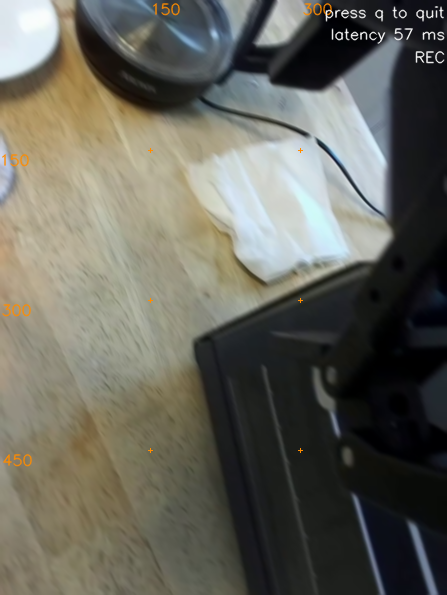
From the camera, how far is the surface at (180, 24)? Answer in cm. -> Roughly 42.8 cm.
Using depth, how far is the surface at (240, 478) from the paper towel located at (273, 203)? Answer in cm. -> Roughly 27.5 cm.
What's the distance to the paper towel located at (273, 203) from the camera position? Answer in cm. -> Roughly 47.7 cm.
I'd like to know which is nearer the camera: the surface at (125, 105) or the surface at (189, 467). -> The surface at (189, 467).
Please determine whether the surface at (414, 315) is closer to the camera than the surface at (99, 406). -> Yes.
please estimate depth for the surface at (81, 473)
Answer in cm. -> Roughly 33.5 cm.
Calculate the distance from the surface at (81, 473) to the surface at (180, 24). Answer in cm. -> Roughly 40.2 cm.
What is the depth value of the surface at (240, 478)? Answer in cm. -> Roughly 33.3 cm.
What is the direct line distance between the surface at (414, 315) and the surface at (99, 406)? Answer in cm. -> Roughly 30.9 cm.
